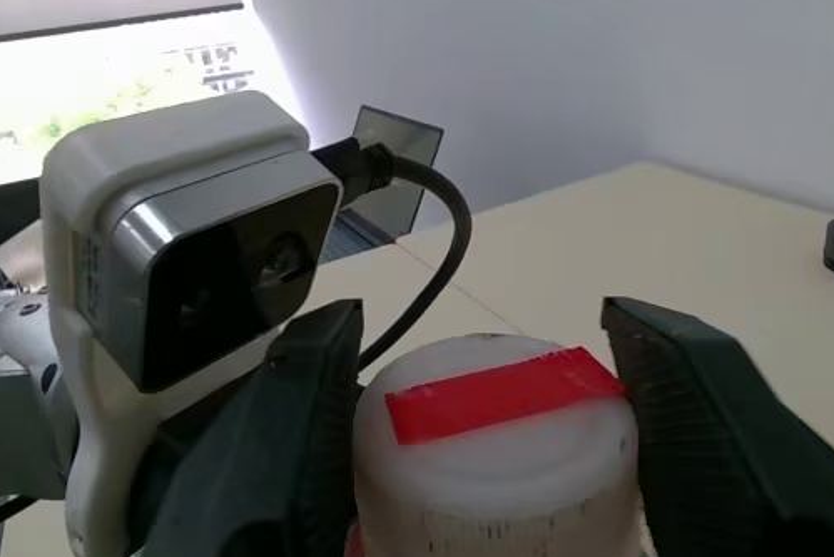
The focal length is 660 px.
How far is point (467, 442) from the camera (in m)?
0.08
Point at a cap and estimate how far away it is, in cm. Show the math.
Location: (495, 484)
Edge pixels: (358, 498), (637, 489)
Apparent span = √((637 − 358)² + (498 − 489)²) = 279 px
Actual span ≈ 3.5 cm
Depth = focal length × actual span / apparent span = 660 × 3.5 / 279 = 8.3 cm
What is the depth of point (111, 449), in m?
0.13
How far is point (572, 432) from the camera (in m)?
0.08
